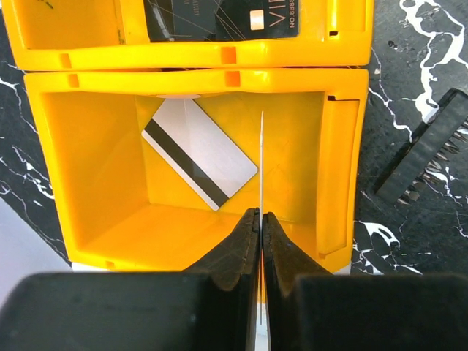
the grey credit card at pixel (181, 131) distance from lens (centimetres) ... 23.7
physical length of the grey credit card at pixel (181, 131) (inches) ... 3.3
